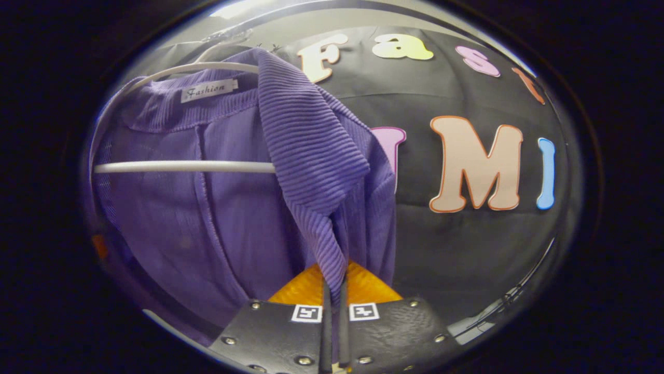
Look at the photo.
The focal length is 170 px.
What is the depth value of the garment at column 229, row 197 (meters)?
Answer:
0.108 meters.
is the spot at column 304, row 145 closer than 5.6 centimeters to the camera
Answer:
Nope.
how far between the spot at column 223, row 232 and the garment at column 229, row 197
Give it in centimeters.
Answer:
3.3 centimeters.
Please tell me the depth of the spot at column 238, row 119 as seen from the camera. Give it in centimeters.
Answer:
10.3 centimeters.
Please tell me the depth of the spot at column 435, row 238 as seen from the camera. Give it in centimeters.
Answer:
42.4 centimeters.
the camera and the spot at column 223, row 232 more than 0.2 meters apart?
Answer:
Nope.
